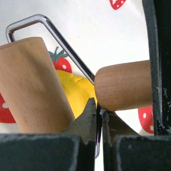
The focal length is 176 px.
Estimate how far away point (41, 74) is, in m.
0.114
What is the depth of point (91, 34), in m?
0.192
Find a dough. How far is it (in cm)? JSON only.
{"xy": [77, 91], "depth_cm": 16.9}
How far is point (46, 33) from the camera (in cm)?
17.0
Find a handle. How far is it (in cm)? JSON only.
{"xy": [124, 85], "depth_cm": 9.8}
